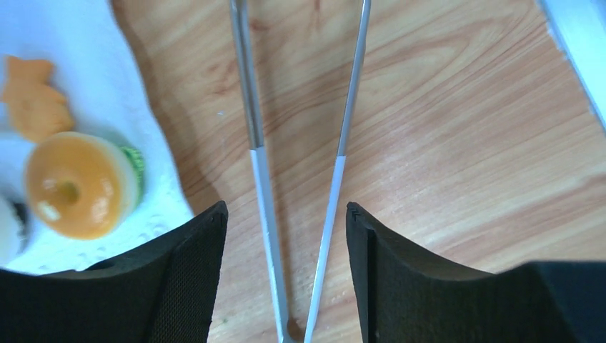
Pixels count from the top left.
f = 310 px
**Question:** From where this photo was taken, how far away is the surface at (125,143), in cm?
**Answer:** 20.4

**Question:** If I'm looking through this camera, how far away is the surface at (339,232), in cm?
**Answer:** 20.2

**Question:** Between the surface at (29,133) and the surface at (339,232), how far is it, in cm?
**Answer:** 21.2

**Question:** Tell me the distance from the viewpoint to the surface at (110,214). (Unit: cm)
**Answer:** 18.5

